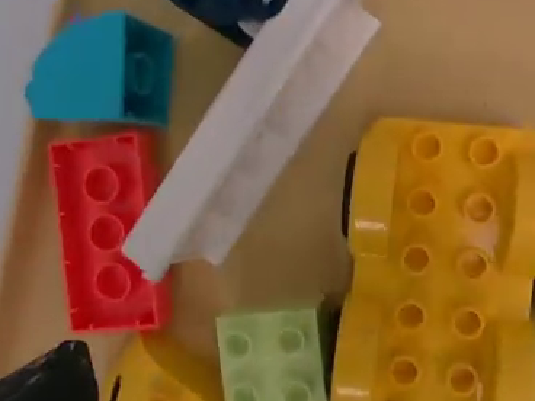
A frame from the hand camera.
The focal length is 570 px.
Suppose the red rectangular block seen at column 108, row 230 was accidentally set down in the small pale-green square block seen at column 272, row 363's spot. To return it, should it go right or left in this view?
left
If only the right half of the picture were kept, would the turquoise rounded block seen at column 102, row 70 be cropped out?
yes
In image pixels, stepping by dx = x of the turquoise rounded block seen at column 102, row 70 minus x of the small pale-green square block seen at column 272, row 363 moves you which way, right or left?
left
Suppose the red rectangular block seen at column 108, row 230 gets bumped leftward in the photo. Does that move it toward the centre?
no
